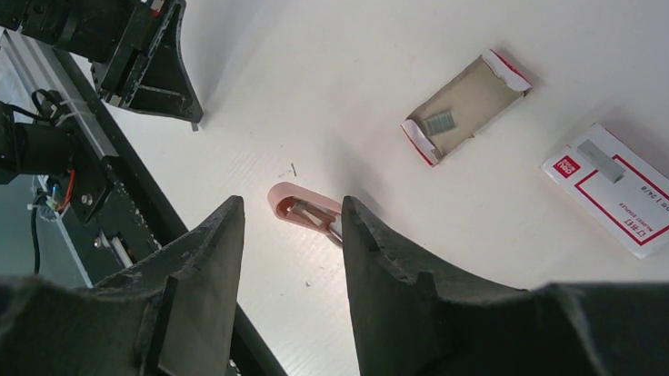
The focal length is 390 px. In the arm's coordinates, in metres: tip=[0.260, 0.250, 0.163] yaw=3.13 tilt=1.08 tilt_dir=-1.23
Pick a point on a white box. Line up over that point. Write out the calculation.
White box: at (621, 190)
Where the gripper would land: (410, 197)
Offset right in the image ≈ 0.118 m
Offset up in the image ≈ 0.005 m
Image right, in the arm's axes = (cos(yaw), sin(yaw)) = (cos(3.13), sin(3.13)) = (-1.000, 0.012)
Image up, in the arm's axes = (-sin(yaw), cos(yaw)) = (-0.012, -1.000)
Move = offset right × image right + offset up × image up = 0.118 × (-1.000, 0.012) + 0.005 × (-0.012, -1.000) = (-0.118, -0.004) m
New position = tip + move = (0.260, 0.250) + (-0.118, -0.004) = (0.142, 0.246) m
Distance to move = √((-0.118)² + (-0.004)²) = 0.118 m
Lined up before moving (within 0.02 m)? 0.118 ≥ 0.02, so no
